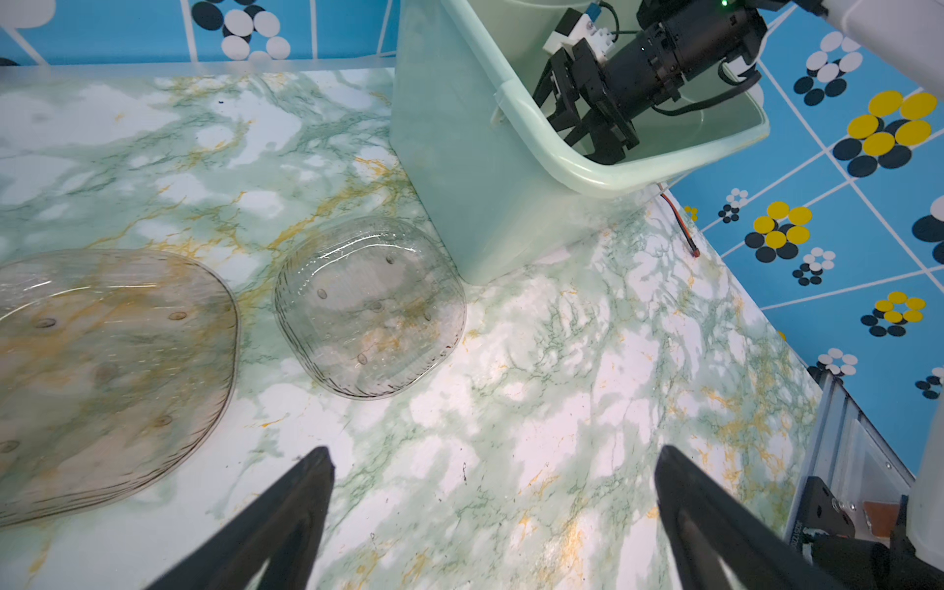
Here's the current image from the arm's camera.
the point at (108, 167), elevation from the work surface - 0.0 centimeters
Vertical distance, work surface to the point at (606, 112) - 15.4 centimeters
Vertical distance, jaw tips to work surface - 19.2 centimeters
